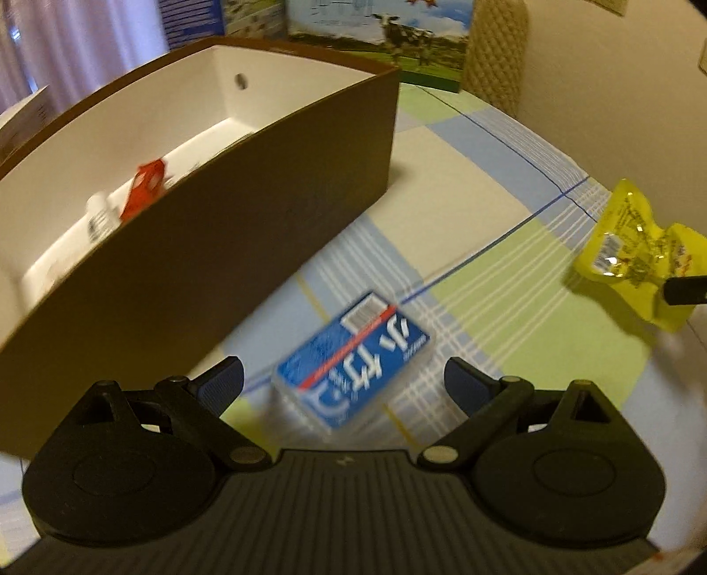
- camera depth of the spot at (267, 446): 17.1 cm
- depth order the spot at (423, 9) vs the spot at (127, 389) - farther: The spot at (423, 9)
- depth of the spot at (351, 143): 19.8 cm
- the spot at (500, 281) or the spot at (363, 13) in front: The spot at (500, 281)
